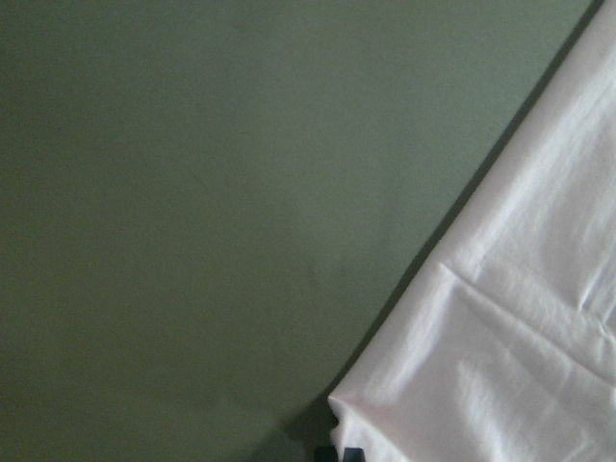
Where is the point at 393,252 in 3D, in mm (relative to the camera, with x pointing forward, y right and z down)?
(187, 35, 8)

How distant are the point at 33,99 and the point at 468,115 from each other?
0.181 meters

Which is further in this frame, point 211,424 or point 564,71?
point 564,71

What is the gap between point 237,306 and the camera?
0.179 metres

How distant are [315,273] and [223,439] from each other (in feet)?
0.241

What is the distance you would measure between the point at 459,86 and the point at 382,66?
3.5 cm

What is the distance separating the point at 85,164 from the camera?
178 millimetres

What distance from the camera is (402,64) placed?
7.67 inches

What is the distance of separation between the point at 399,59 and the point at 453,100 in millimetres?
30

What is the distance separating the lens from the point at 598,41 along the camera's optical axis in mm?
205

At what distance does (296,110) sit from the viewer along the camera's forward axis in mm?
188

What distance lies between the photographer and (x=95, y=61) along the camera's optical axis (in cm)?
18.2

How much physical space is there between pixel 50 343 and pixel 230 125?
0.110 metres

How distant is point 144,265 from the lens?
177 mm

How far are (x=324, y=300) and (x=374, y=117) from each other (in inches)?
3.17

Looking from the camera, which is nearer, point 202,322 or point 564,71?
point 202,322

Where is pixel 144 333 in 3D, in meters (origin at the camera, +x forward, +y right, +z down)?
(0.174, -0.064, 0.039)

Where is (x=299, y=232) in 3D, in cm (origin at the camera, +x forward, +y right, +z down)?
(18.4, -0.4, -0.1)

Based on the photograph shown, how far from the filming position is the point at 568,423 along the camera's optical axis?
0.616 ft

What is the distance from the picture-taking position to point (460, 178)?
7.60 inches

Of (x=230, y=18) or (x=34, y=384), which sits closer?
(x=34, y=384)
